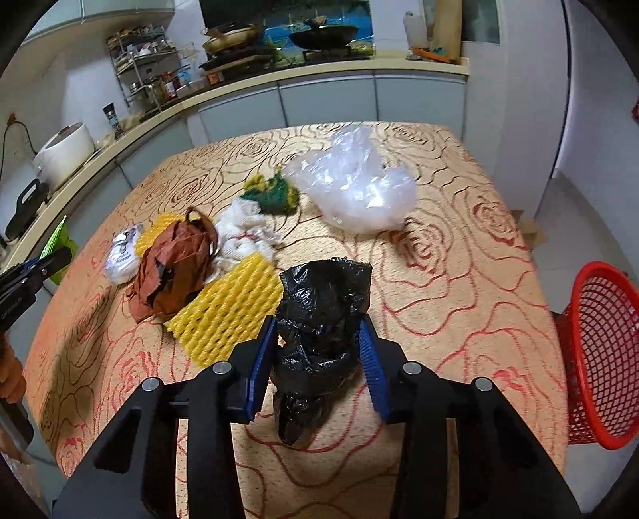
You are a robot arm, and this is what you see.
[request] In terms of distance to the camera, which is greater: the point at (x=120, y=298) or the point at (x=456, y=145)?
[reply] the point at (x=456, y=145)
[request] Next, the distance between the point at (x=229, y=129) and the point at (x=280, y=230). In centimetres, please.
[reply] approximately 92.5 cm
[request] Give me the range from the camera to the point at (x=229, y=129). In centimetres, please.
[reply] approximately 89.6 cm
[request] In three-dimensional space, how far apart are the point at (x=155, y=311) and the point at (x=471, y=171), in centimetres?
[reply] approximately 35.4 cm
[request] The point at (x=155, y=311) — depth, in centimetres?
[reply] approximately 13.1 cm
